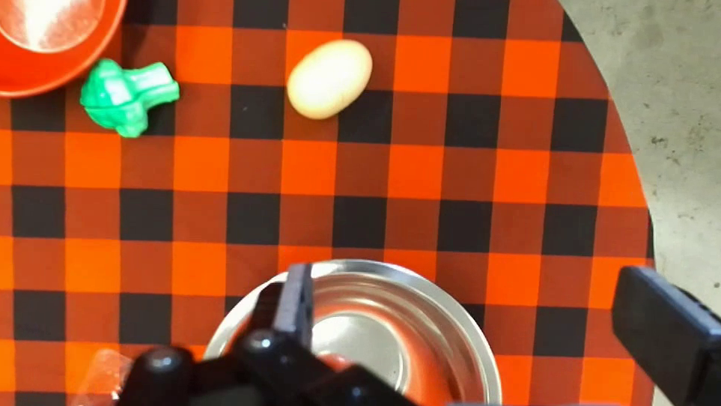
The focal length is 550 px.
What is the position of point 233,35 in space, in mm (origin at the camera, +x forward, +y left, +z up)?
(415, 95, 125)

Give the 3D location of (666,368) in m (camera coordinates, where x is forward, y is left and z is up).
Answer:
(0.132, -0.074, -0.040)

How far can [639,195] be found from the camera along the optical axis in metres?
0.422

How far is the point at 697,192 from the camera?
115.0 centimetres

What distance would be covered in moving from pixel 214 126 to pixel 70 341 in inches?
7.95

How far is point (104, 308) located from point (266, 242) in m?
0.135

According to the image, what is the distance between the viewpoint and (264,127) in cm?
41.8

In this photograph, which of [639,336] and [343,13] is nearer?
[639,336]

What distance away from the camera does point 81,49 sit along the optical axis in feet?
1.323

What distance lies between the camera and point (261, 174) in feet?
1.375

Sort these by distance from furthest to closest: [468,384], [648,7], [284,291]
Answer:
[648,7]
[468,384]
[284,291]

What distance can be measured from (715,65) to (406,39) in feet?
3.295

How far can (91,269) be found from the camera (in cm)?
41.9

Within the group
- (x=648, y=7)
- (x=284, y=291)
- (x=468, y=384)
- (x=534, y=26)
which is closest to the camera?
(x=284, y=291)

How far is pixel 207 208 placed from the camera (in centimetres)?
41.9

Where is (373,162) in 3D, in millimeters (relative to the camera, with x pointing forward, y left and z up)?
(420, -10, 30)

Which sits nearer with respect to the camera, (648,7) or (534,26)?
(534,26)

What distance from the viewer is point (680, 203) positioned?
1.152 meters

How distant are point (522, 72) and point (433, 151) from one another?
0.089 meters

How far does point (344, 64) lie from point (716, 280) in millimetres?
1126

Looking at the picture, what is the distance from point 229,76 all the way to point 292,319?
0.326 m

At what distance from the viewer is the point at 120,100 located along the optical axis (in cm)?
38.8

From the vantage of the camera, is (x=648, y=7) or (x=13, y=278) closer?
(x=13, y=278)
